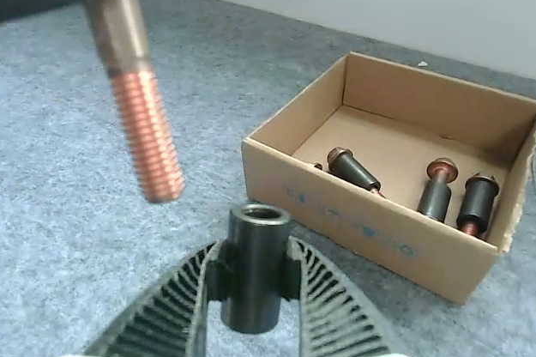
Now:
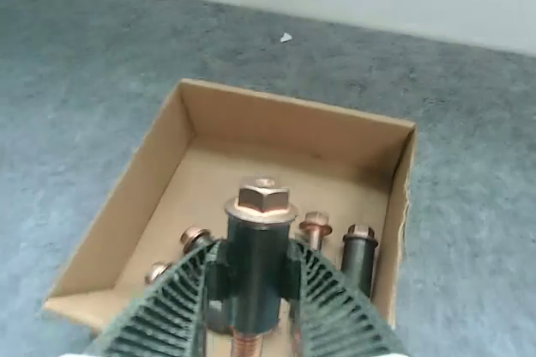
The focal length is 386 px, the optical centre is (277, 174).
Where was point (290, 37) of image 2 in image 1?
[426, 64]
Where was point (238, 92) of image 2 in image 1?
[396, 64]
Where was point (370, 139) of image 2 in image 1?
[500, 117]
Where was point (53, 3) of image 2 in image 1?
[242, 19]
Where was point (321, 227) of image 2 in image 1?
[449, 169]
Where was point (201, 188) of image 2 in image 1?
[344, 136]
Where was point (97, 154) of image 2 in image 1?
[263, 103]
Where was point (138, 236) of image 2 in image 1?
[292, 151]
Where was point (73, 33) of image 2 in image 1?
[254, 36]
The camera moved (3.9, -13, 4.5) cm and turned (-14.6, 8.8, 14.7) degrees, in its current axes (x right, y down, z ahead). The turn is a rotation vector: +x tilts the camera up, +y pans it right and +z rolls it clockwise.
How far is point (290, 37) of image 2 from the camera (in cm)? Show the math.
Same point in image 1: (426, 64)
Lens distortion: small
Without the rotation = (426, 64) rotated by (14.6, -8.8, -14.7) degrees = (328, -76)
Parallax in y = -76 - 37 = -113 px
Pixels from centre = -76 - 174 = -250 px
Depth = (focal length · move down - pixels from centre · move ahead) / parallax = (386 · (-13) - (-250) · 4.5) / (-113) = (-5018 - (-1125)) / (-113) = -3893 / (-113) = 34.5 cm
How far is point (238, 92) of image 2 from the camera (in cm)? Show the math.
Same point in image 1: (396, 64)
Lens distortion: small
Without the rotation = (396, 64) rotated by (14.6, -8.8, -14.7) degrees = (297, -70)
Parallax in y = -70 - 92 = -162 px
Pixels from centre = -70 - 174 = -244 px
Depth = (focal length · move down - pixels from centre · move ahead) / parallax = (386 · (-13) - (-244) · 4.5) / (-162) = (-5018 - (-1098)) / (-162) = -3920 / (-162) = 24.2 cm
